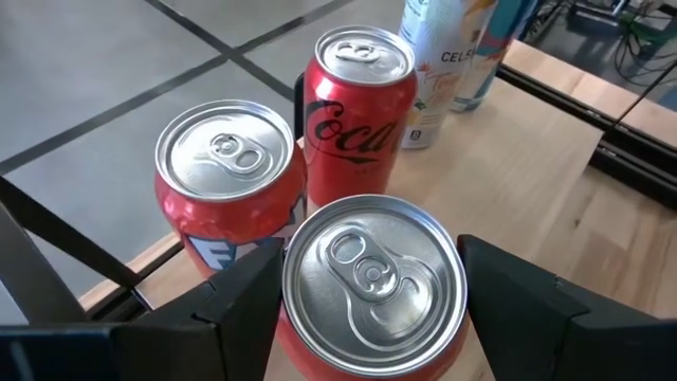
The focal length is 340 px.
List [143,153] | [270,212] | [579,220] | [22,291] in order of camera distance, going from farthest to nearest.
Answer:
1. [143,153]
2. [579,220]
3. [270,212]
4. [22,291]

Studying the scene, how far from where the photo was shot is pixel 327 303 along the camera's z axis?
0.089m

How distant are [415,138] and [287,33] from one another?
79.43 inches

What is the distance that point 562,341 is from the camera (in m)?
0.062

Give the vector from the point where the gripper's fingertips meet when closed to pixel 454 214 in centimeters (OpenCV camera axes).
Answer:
(7.8, -0.3, 15.7)

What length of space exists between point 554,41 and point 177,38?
195.6 centimetres

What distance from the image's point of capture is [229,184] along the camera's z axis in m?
0.119

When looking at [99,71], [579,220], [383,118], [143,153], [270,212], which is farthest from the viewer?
[99,71]

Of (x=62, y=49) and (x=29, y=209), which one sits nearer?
(x=29, y=209)

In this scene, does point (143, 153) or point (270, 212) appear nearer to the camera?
point (270, 212)

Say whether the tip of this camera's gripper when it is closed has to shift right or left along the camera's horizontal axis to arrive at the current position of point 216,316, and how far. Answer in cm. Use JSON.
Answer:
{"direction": "left", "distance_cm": 3.2}

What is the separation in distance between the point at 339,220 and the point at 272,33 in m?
2.199

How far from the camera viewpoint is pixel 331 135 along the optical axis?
184 millimetres

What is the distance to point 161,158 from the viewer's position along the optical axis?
0.119 metres

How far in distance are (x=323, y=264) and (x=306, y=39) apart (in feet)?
7.040

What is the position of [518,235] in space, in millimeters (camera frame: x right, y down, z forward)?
(136, 32, 261)

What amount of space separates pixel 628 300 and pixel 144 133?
1681 mm

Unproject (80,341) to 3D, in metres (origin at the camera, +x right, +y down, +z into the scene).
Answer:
(-0.027, 0.015, 0.035)

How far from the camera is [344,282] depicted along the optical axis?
0.299 feet

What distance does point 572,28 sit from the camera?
1582 mm

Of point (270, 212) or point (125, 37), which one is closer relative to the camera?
point (270, 212)

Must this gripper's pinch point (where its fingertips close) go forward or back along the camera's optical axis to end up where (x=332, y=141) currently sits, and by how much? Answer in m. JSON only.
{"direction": "forward", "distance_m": 0.077}

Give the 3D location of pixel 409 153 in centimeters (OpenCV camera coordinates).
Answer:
(6.0, -3.4, 29.9)

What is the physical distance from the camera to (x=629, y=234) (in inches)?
12.63

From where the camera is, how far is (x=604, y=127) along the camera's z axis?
36.0cm

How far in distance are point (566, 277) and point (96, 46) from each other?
7.701 feet

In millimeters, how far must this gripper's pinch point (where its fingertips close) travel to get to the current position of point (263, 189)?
44
